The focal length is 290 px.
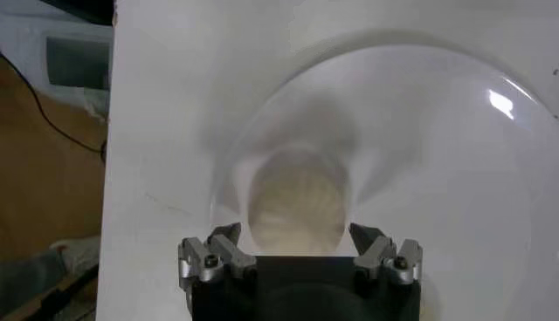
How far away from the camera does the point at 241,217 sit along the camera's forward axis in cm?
25.3

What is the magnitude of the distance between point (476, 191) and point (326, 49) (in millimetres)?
186

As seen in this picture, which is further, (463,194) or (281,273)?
(463,194)

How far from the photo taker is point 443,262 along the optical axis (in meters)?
0.26

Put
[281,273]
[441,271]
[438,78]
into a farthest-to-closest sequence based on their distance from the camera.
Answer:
[441,271]
[438,78]
[281,273]

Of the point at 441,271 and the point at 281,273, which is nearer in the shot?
the point at 281,273

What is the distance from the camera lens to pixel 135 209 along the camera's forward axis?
0.26 meters

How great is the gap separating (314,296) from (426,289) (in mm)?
185

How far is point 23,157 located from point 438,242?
119.8cm

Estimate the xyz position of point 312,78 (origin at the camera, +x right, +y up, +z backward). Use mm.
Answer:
(24, 69, -236)

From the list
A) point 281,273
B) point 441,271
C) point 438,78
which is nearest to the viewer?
point 281,273

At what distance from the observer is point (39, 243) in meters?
0.95

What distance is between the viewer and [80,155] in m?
0.93

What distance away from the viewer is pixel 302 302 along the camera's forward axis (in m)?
0.13

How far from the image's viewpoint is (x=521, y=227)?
0.26 m

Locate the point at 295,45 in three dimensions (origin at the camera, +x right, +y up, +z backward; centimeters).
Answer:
(1.1, 10.3, -25.4)

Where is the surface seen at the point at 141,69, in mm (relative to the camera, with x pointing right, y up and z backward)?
(-128, 84, -258)

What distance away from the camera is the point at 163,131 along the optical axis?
260mm

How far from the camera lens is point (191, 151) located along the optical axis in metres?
0.26

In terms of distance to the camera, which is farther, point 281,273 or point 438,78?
point 438,78

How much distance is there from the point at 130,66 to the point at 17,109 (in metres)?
0.98

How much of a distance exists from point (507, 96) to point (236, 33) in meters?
0.24
